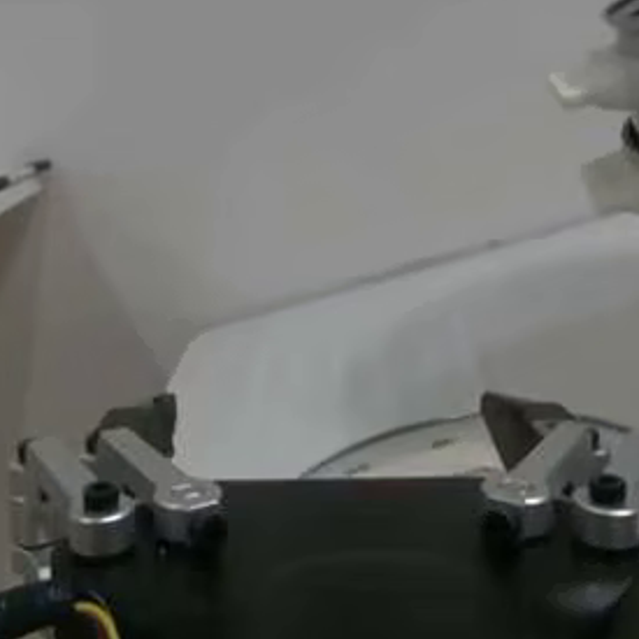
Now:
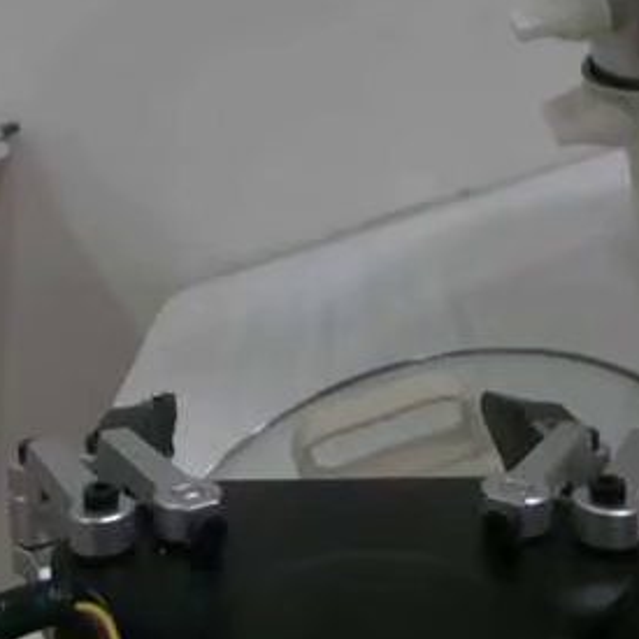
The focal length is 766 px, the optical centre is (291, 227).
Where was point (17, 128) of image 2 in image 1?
[49, 165]
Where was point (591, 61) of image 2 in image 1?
[631, 126]
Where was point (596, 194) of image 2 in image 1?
[627, 251]
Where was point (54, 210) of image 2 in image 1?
[82, 247]
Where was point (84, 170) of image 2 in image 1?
[114, 209]
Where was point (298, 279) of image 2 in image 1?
[324, 326]
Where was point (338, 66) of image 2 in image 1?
[369, 114]
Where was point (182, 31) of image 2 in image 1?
[216, 75]
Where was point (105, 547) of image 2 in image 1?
on the gripper
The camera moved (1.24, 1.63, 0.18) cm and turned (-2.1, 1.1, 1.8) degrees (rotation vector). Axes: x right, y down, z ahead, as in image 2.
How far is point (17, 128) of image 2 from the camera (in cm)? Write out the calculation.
In image 1: (49, 165)
Lens distortion: small
Without the rotation = (49, 165) rotated by (2.1, -1.1, -1.8) degrees = (30, 144)
Shift in y = 144 - 128 = 16 px
Pixels from centre = 144 - 227 = -83 px
Depth = (focal length * move down - pixels from centre * move ahead) / shift = (766 * 1.63 - (-83) * 0.18) / 16 = (1248.58 - (-14.94)) / 16 = 1263.52 / 16 = 79.0 cm
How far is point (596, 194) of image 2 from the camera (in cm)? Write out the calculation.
In image 1: (627, 251)
Lens distortion: small
Without the rotation = (627, 251) rotated by (2.1, -1.1, -1.8) degrees = (610, 213)
Shift in y = 213 - 194 = 19 px
Pixels from centre = 213 - 227 = -14 px
Depth = (focal length * move down - pixels from centre * move ahead) / shift = (766 * 1.63 - (-14) * 0.18) / 19 = (1248.58 - (-2.52)) / 19 = 1251.1 / 19 = 65.8 cm
